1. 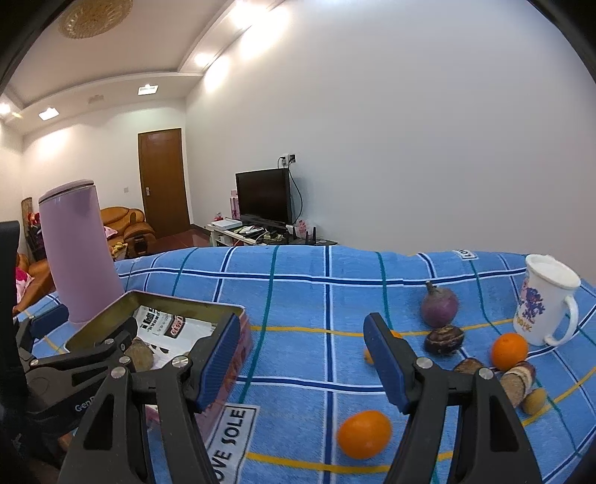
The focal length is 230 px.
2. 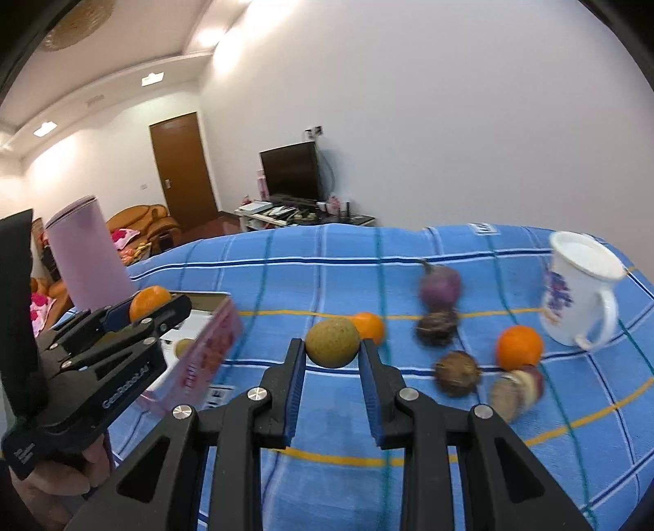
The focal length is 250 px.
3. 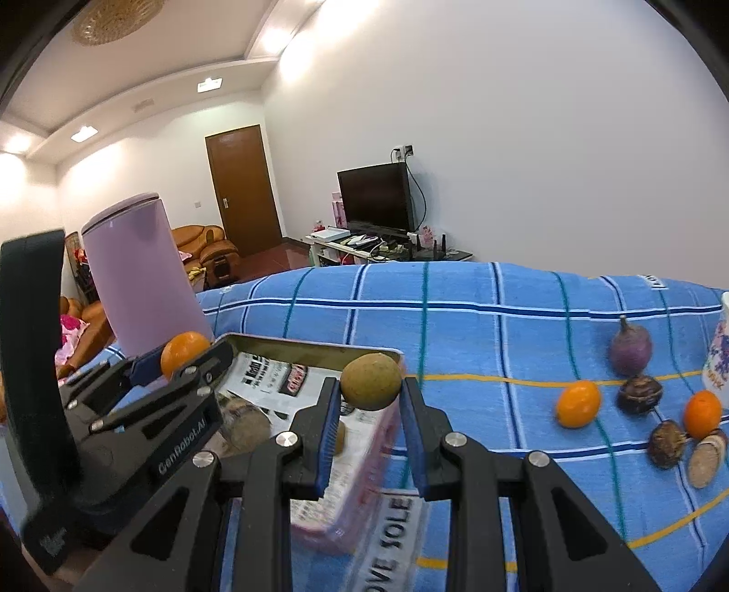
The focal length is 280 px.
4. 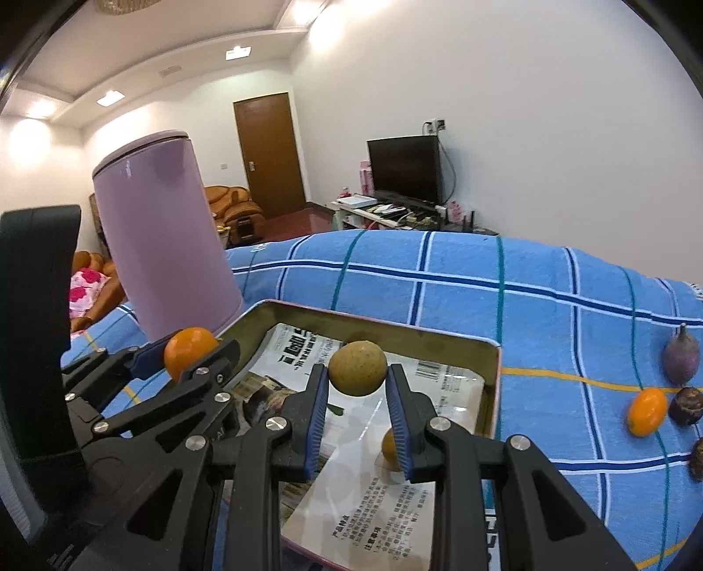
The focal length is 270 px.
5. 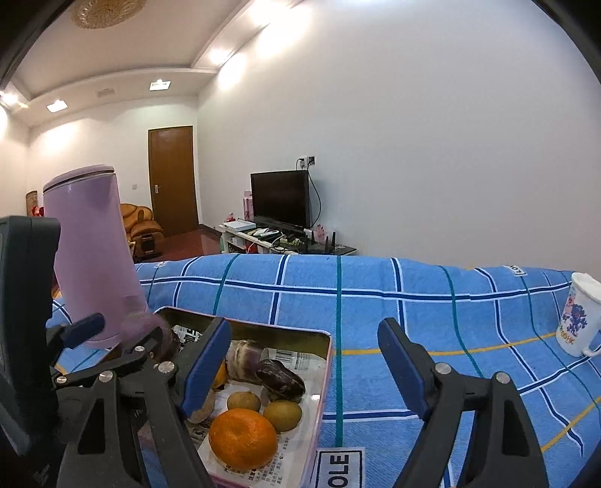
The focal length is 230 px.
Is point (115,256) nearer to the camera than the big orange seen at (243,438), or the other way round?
I'd say the big orange seen at (243,438).
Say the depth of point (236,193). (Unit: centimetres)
278.0 centimeters from the camera.
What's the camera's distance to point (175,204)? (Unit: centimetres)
Maybe 371.2 centimeters.
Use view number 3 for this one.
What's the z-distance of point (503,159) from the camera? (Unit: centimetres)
Approximately 108.6 centimeters.
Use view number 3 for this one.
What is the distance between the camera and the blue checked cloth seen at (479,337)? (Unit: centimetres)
Somewhere near 26.2 centimeters.
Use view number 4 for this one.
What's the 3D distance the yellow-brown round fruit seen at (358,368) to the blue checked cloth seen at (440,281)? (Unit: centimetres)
About 15.9 centimeters, straight-line.
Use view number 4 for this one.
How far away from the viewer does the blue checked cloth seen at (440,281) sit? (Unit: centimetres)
I'd say 24.4 centimeters.
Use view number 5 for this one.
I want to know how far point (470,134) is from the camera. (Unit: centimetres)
Close to 82.3 centimeters.
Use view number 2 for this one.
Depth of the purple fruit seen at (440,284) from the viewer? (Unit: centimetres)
Its depth is about 24.7 centimeters.
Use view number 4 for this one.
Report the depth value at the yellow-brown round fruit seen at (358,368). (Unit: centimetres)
Maybe 11.3 centimeters.
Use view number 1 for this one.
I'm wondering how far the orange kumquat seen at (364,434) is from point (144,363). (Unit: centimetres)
Best guess: 22.5 centimeters.
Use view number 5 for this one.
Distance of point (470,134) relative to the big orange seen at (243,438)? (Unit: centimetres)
I'd say 136.6 centimeters.
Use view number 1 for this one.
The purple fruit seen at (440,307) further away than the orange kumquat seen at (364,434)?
yes
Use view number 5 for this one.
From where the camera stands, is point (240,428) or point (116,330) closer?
The closer one is point (240,428).
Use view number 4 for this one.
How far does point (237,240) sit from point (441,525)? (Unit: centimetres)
It comes to 316.8 centimeters.
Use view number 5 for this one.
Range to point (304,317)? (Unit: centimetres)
Point (304,317) sits about 27.0 centimeters away.
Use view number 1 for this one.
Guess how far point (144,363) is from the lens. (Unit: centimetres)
I'd estimate 18.7 centimeters.
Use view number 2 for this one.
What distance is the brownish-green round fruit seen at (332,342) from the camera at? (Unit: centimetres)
Depth: 11.4 centimeters.
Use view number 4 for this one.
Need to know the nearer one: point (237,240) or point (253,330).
Should be point (253,330).
